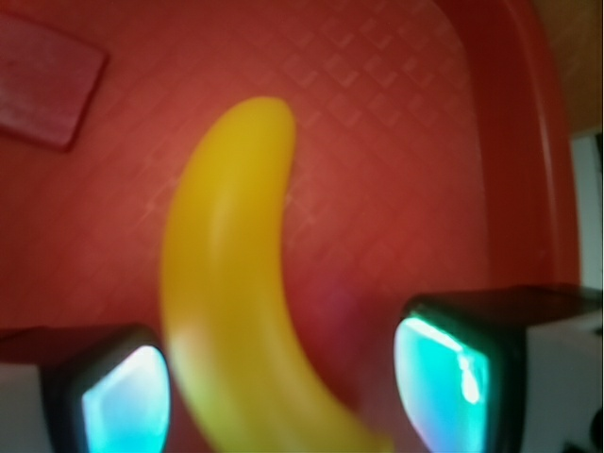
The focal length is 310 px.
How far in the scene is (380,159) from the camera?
3.50 inches

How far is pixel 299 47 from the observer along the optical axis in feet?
0.29

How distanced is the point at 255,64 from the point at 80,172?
0.06 m

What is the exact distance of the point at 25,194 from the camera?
0.07 m

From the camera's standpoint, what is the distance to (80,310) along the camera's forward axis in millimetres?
76

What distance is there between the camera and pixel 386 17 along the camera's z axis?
0.300 ft

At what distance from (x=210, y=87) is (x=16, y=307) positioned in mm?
77

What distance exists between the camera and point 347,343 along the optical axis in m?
0.09

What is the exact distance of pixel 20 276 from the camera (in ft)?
0.24

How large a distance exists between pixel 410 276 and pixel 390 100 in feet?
0.17

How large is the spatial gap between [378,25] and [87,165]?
93 millimetres

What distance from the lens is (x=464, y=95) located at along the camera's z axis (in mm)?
94

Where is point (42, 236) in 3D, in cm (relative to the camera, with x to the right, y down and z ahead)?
(-6.2, 0.1, 7.6)

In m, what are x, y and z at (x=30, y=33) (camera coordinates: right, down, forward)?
(-0.068, -0.052, 0.073)

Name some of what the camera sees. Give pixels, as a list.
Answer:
- banana [226, 283]
